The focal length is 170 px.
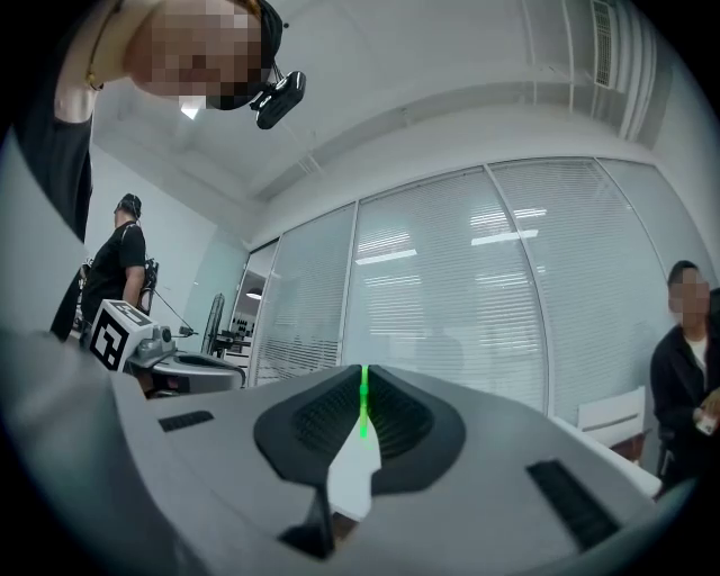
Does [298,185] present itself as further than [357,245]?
Yes

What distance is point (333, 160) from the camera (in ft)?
6.49

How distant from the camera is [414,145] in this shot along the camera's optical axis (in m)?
1.36

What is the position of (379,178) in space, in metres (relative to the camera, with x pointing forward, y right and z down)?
(1.378, 0.159, -0.954)

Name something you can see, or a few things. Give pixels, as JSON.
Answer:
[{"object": "stick", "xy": [363, 404]}]

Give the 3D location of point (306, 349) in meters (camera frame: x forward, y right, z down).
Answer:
(1.098, -0.381, 0.447)

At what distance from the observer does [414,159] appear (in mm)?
1280

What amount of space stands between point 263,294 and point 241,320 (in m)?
0.77

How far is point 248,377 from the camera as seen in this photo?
1.28 meters

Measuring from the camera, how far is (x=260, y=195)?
2.39 meters

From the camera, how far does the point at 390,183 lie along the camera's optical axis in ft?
4.18

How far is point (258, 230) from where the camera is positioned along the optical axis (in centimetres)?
227.5

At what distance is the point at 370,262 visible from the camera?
112.2 cm

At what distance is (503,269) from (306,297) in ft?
4.21

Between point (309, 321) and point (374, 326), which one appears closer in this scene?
point (374, 326)

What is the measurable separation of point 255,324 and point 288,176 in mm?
2119

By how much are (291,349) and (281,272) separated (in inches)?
29.54
